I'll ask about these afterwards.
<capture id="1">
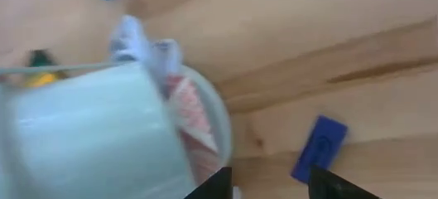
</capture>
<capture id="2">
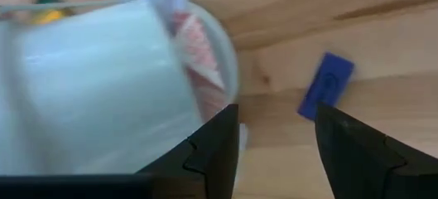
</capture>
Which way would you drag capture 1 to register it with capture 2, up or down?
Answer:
Up
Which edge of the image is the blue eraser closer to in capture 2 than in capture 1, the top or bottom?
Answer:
Top
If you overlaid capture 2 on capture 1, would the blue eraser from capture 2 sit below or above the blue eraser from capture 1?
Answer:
Above
